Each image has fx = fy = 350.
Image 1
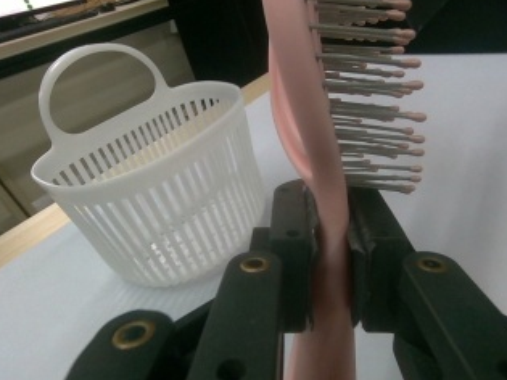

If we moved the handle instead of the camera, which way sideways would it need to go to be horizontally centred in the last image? right
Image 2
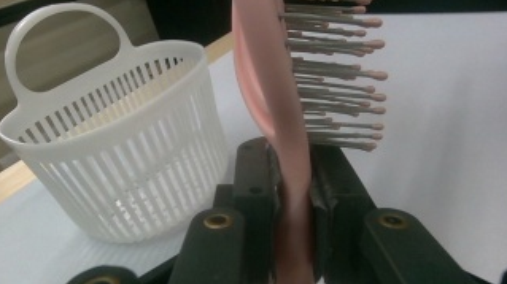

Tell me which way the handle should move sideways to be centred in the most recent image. right
